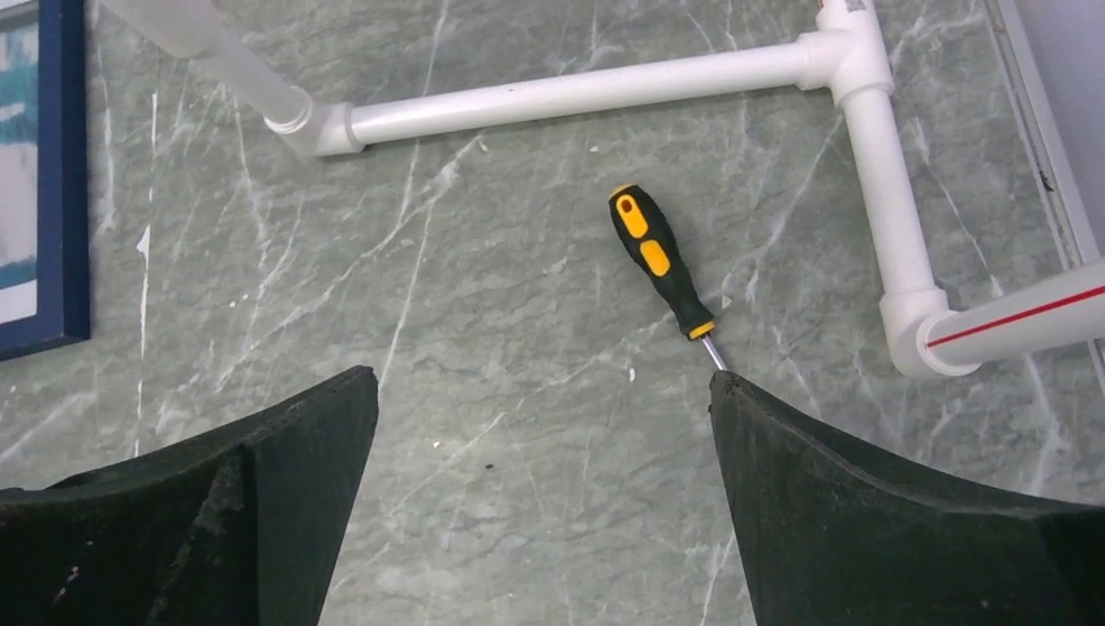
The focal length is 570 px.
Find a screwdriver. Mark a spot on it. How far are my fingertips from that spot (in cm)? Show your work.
Where the fingertips would meet: pixel (540, 381), depth ≈ 14.9 cm
Screwdriver: pixel (646, 235), depth ≈ 33.6 cm
Ahead = object depth − fingertip depth = 33.6 − 14.9 = 18.7 cm
Right of the fingertips ≈ 5.6 cm
Down from the fingertips ≈ -6.3 cm
Total distance = √(ahead² + right² + down²) = √(18.7² + 5.6² + (-6.3)²) = 20.5 cm
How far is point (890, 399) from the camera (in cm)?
32.7
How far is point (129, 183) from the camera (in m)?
0.42
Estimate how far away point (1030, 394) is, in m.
0.32
